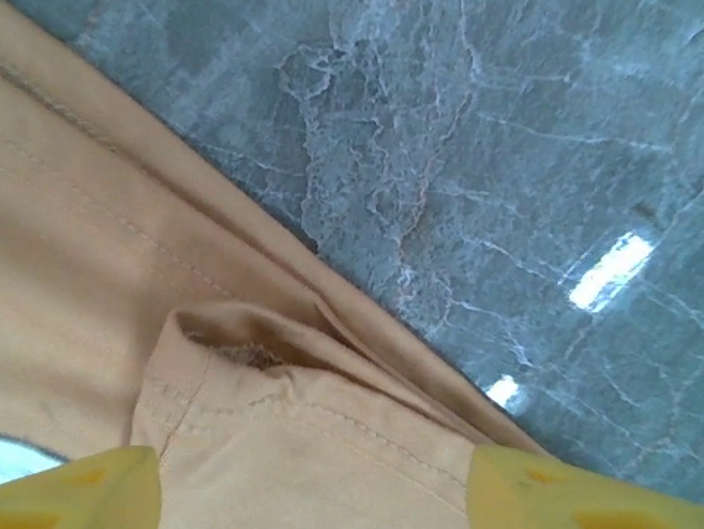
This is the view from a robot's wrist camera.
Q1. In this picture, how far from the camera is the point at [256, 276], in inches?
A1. 5.1 inches

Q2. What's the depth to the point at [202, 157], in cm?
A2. 12.1 centimetres

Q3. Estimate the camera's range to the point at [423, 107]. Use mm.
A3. 121 millimetres

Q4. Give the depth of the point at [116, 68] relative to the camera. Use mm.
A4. 115 millimetres

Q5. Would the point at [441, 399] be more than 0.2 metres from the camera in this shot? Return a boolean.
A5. false

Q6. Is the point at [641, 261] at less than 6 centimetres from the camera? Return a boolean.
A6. false

